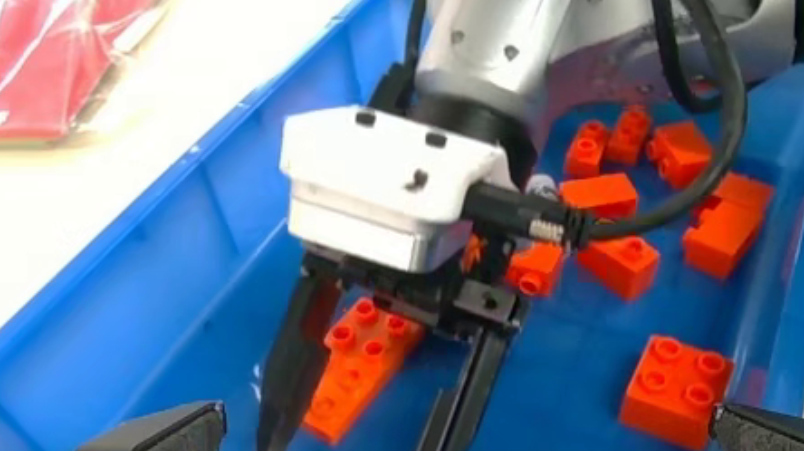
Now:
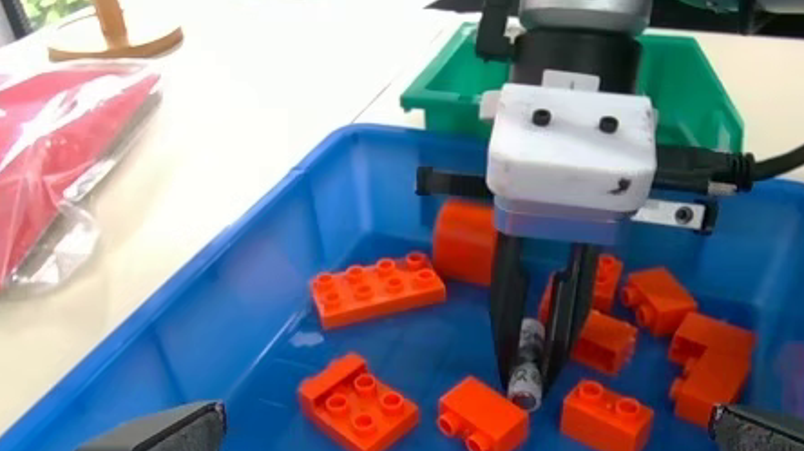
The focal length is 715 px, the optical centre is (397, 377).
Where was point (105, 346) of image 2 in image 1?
[161, 180]
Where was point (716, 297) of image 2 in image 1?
[741, 154]
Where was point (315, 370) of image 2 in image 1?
hidden
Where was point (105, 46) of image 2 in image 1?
out of view
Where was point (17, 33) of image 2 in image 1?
out of view
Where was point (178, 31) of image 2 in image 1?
out of view
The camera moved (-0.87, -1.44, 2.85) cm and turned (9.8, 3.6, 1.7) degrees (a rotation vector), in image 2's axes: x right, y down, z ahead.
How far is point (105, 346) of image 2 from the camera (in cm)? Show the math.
Match in image 1: (161, 180)
Lens distortion: small
With the camera's turn undone = (161, 180) rotated by (-9.8, -3.6, -1.7) degrees = (114, 311)
Shift in y = 311 - 346 = -35 px
Pixels from centre = 311 - 377 = -66 px
Depth = (focal length × move down - pixels from centre × move ahead) / shift = (715 × (-1.44) - (-66) × 2.85) / (-35) = (-1029.6 - (-188.1)) / (-35) = -841.5 / (-35) = 24.0 cm
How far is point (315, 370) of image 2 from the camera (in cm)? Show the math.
Match in image 1: hidden, so can't triangulate
Estimated depth ≈ 30.6 cm
